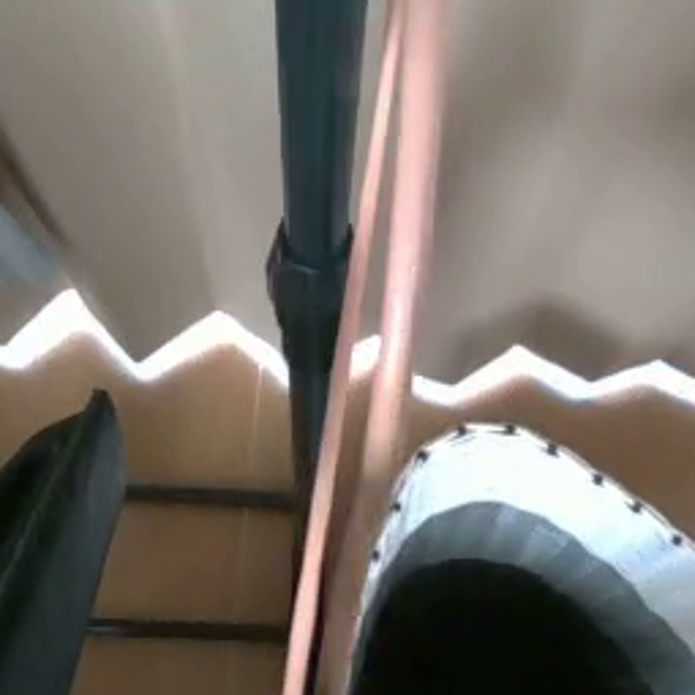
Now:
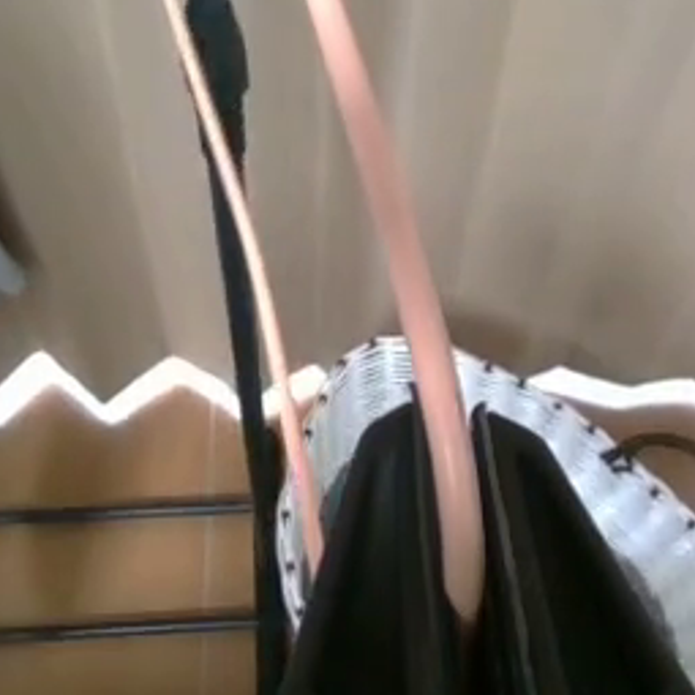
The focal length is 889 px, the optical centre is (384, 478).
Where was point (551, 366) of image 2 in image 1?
[649, 360]
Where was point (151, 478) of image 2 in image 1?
[185, 452]
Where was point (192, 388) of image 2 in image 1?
[238, 348]
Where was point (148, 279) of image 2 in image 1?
[199, 261]
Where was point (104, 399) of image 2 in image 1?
[137, 357]
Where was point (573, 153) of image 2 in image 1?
out of view
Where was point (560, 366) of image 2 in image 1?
[658, 361]
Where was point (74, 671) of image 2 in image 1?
[91, 663]
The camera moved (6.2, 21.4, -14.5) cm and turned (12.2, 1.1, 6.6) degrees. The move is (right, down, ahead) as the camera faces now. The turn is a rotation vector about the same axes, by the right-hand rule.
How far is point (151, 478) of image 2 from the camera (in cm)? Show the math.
Same point in image 1: (185, 452)
Lens distortion: small
Corrected for the turn = (185, 452) rotated by (-12.2, -1.1, -6.6) degrees = (172, 668)
Disparity in y = 668 - 478 = 190 px
Pixels from centre = 668 - 478 = 190 px
Depth = (focal length · move down - pixels from centre · move ahead) / disparity = (889 · 21.4 - 190 · (-14.5)) / 190 = (19024.6 - (-2755)) / 190 = 21779.6 / 190 = 114.6 cm
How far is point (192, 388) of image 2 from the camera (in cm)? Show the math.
Same point in image 1: (238, 348)
Lens distortion: small
Corrected for the turn = (238, 348) rotated by (-12.2, -1.1, -6.6) degrees = (218, 556)
Disparity in y = 556 - 388 = 168 px
Pixels from centre = 556 - 478 = 78 px
Depth = (focal length · move down - pixels from centre · move ahead) / disparity = (889 · 21.4 - 78 · (-14.5)) / 168 = (19024.6 - (-1131)) / 168 = 20155.6 / 168 = 120.0 cm
